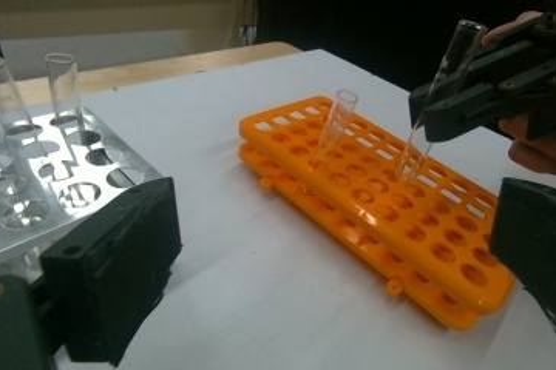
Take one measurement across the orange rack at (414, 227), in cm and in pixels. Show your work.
Actual span ~ 23.9 cm
Edge pixels: (240, 123), (511, 286)
Apparent span = sqrt((511 - 240)**2 + (286 - 123)**2) = 316 px
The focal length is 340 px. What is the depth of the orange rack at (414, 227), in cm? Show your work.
Distance = focal length * actual span / apparent span = 340 * 23.9 / 316 = 25.7 cm
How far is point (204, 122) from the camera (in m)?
0.38
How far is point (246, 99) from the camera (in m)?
0.44
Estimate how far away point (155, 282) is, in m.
0.08
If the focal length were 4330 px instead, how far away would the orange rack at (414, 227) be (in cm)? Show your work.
Distance = focal length * actual span / apparent span = 4330 * 23.9 / 316 = 327.5 cm
